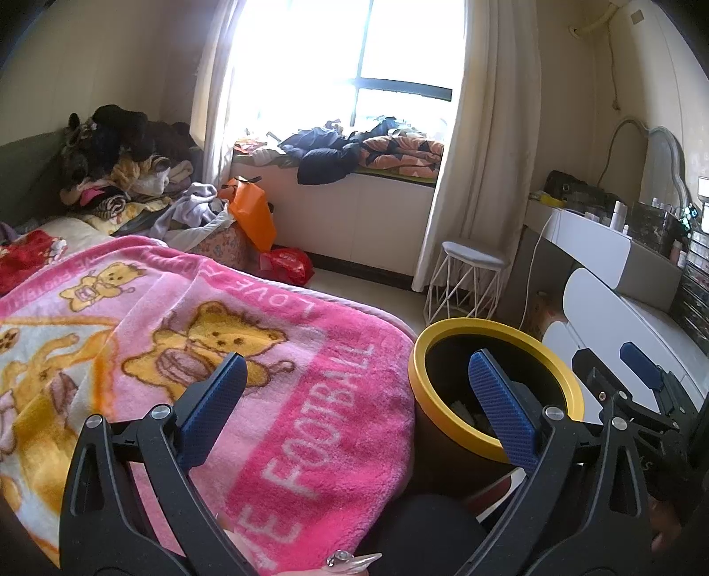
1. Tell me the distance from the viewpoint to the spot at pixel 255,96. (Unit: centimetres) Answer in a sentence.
The z-distance from the camera to the spot at pixel 255,96 is 185 centimetres.
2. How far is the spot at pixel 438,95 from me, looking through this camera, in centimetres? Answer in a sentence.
Along the camera's viewing axis, the spot at pixel 438,95 is 175 centimetres out.
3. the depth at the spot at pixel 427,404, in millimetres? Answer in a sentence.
Along the camera's viewing axis, the spot at pixel 427,404 is 265 millimetres out.
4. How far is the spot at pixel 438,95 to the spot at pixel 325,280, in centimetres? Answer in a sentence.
The direct distance between the spot at pixel 438,95 and the spot at pixel 325,280 works out to 172 centimetres.
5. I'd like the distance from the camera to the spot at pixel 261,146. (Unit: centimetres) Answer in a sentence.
Looking through the camera, the spot at pixel 261,146 is about 166 centimetres away.
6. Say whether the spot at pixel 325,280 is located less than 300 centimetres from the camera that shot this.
Yes.
